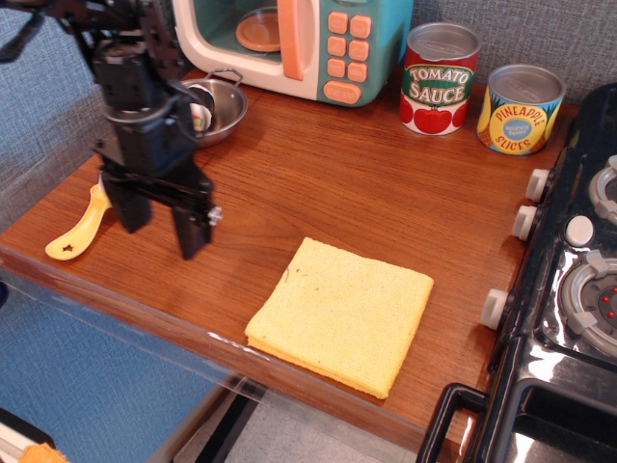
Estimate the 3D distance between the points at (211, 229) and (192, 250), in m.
0.021
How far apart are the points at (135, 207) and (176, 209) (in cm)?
6.8
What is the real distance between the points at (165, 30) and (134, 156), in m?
0.081
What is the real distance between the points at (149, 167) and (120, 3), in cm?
11.0
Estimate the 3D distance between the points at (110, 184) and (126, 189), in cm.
1.5
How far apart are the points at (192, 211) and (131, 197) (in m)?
0.072
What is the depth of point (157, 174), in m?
0.375
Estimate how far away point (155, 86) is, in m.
0.348
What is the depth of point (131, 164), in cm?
37.8
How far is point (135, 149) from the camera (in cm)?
36.5
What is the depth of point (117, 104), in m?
0.346
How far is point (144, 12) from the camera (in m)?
0.305
